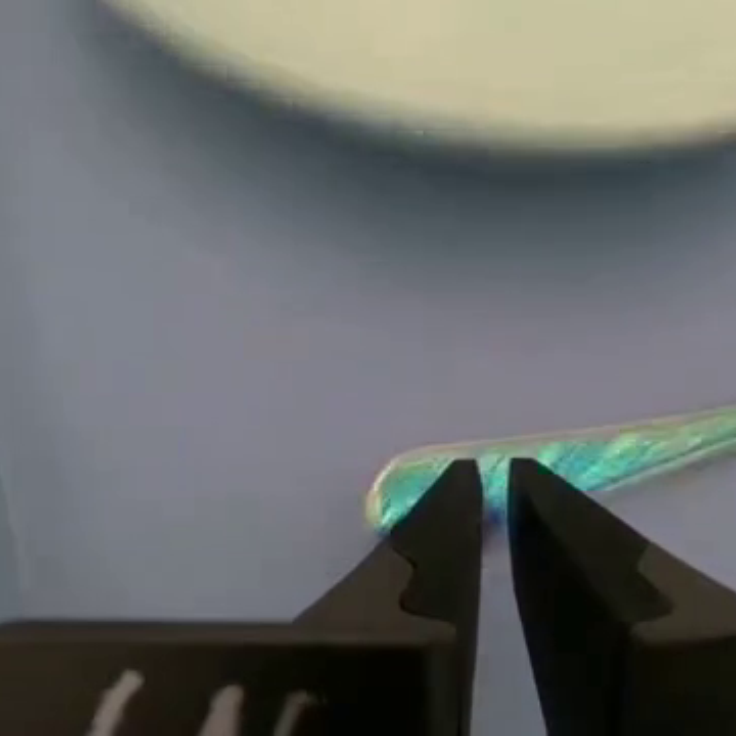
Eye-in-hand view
### From what the wrist cam shows, up or down to be dead-on the plate at (546, 60)?
up

### If the end effector travels 2 in straight along where it's pointed, does it stop short of the fork at (692, 428)? Answer yes or no.
no

### Need depth of the plate at (546, 60) from the camera.
around 6 in

### For the next grasp on the plate at (546, 60), shift left or shift right?
right

